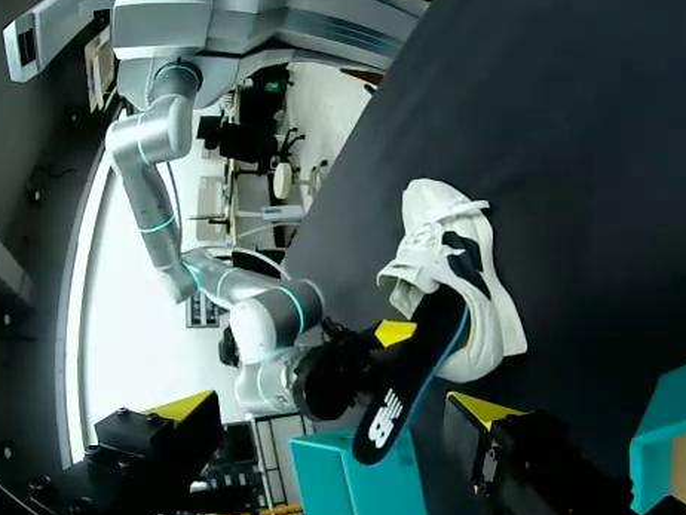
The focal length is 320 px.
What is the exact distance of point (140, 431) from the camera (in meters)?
0.056

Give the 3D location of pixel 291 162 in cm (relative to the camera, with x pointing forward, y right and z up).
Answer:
(385.2, -64.5, 122.0)

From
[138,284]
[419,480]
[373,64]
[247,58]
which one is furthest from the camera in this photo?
[138,284]

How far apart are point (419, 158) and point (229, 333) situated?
110.63 inches

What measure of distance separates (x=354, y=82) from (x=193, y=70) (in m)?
2.077

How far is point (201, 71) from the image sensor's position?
65.8cm

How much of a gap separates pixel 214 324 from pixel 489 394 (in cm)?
315.4

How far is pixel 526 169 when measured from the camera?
0.320 m

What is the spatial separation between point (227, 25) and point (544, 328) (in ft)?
2.562

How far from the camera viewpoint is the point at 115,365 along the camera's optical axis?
2453mm

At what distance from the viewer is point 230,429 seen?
2.318 metres

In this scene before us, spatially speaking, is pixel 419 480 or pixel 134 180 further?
pixel 134 180

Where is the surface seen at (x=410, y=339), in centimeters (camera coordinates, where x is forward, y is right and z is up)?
(30.7, 6.9, -8.3)

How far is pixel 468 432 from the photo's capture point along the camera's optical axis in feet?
0.254

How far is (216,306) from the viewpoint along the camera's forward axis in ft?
10.260

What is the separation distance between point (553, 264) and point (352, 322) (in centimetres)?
49.4

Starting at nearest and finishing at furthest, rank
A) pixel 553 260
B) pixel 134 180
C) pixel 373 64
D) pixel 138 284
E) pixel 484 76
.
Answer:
1. pixel 553 260
2. pixel 484 76
3. pixel 134 180
4. pixel 373 64
5. pixel 138 284

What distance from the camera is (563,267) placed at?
278mm

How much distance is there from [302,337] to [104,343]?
283.0cm

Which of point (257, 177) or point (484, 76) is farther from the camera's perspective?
point (257, 177)

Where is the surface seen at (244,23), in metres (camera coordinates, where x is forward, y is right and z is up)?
(0.515, -0.206, 0.514)

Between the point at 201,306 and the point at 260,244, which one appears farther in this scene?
the point at 260,244

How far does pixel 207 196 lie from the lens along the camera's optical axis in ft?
12.620
